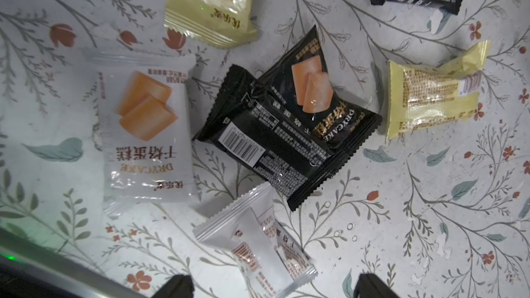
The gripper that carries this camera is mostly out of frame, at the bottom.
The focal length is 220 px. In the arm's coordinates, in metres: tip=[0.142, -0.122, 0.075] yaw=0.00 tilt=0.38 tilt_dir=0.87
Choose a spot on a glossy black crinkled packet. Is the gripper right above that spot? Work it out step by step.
Glossy black crinkled packet: at (279, 130)
Spot straight below the gripper: (259, 225)
Gap right in the image ~ 0.013 m
Gap up in the image ~ 0.060 m
Image right, in the arm's axes = (cos(yaw), sin(yaw)) = (cos(0.00), sin(0.00)) = (1.000, 0.000)
Image up, in the arm's axes = (-sin(yaw), cos(yaw)) = (0.000, 1.000)
Move = gap right * image right + gap up * image up = 0.013 * (1.000, 0.000) + 0.060 * (0.000, 1.000) = (0.013, 0.060) m
Goal = tip + move = (0.142, -0.122) + (0.013, 0.060) = (0.155, -0.062) m
Distance to move = sqrt(0.013**2 + 0.060**2) = 0.061 m
Lined up (within 0.02 m)? 0.061 >= 0.02, so no
